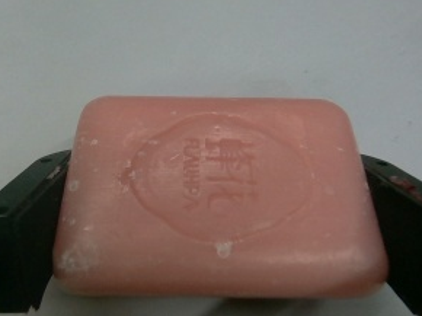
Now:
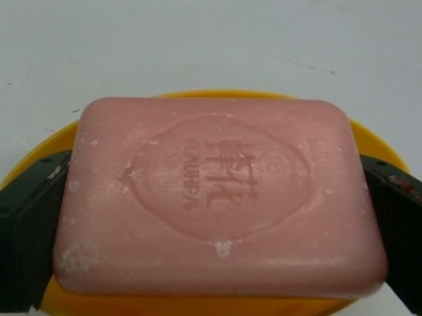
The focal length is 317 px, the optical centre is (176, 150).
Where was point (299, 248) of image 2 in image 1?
moved
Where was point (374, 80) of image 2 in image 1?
[16, 13]
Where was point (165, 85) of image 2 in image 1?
out of view
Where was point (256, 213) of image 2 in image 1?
moved
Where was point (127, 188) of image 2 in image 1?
moved
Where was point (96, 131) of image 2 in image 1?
moved
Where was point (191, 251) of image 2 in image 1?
moved
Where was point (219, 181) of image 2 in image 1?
moved
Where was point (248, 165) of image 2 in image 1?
moved
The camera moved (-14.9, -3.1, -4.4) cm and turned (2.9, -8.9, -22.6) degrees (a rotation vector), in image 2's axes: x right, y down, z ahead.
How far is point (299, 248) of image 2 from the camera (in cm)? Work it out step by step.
In image 1: it moved, so can't triangulate
Depth ~ 6.3 cm
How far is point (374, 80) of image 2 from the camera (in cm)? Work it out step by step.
In image 1: (16, 13)
Lens distortion: small
Corrected for the turn = (16, 13) rotated by (-2.9, 8.9, 22.6) degrees = (131, 0)
Parallax in x = 131 - 374 = -243 px
Pixels from centre = 131 - 176 = -45 px
Depth = (focal length * move right - pixels from centre * move ahead) / parallax = (317 * (-14.9) - (-45) * (-4.4)) / (-243) = (-4723.3 - 198) / (-243) = -4921.3 / (-243) = 20.3 cm
